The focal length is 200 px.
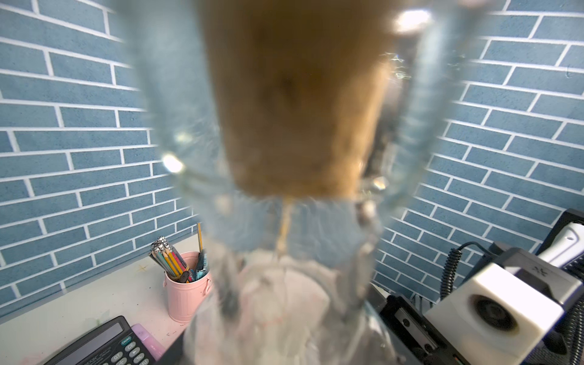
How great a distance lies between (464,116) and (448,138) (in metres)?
0.055

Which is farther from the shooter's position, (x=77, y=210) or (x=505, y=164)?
(x=505, y=164)

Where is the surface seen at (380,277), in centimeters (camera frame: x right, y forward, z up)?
(34.3, 73.3, -27.5)

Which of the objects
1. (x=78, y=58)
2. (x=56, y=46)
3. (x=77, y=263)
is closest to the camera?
(x=56, y=46)

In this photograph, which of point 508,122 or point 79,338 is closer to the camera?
point 79,338

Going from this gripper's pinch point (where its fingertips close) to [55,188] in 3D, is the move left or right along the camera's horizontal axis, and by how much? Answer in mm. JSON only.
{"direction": "left", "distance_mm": 461}

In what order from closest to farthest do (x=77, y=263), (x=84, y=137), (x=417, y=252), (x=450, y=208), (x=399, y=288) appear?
(x=84, y=137) → (x=77, y=263) → (x=450, y=208) → (x=417, y=252) → (x=399, y=288)

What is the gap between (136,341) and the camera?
396 millimetres

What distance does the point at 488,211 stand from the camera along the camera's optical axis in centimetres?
53.3

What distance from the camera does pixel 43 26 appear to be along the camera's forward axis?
1.086 ft

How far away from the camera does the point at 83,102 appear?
0.402 meters

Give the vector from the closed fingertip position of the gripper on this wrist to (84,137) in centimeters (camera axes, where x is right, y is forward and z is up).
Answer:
(-41.3, 32.5, 16.4)

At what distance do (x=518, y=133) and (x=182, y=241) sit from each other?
3.115 ft

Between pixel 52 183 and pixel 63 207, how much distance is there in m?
0.053

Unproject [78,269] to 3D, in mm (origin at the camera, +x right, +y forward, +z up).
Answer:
(-502, 493, -165)

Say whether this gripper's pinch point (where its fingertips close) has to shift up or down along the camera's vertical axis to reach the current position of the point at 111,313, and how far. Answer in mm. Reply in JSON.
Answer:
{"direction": "down", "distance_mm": 192}

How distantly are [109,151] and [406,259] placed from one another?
87.5 centimetres

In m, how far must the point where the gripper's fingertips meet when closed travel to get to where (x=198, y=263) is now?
0.425

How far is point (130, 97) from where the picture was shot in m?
0.459

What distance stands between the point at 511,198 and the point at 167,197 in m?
0.930

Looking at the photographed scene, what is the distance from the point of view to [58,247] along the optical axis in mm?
448

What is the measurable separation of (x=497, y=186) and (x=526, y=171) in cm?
5.8

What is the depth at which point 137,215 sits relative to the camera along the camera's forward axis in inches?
22.57

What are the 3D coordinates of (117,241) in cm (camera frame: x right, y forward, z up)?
(-45.2, 55.2, -11.5)

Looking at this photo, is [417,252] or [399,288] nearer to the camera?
[417,252]

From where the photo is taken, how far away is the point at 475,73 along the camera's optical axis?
478 millimetres

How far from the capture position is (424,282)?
25.90 inches
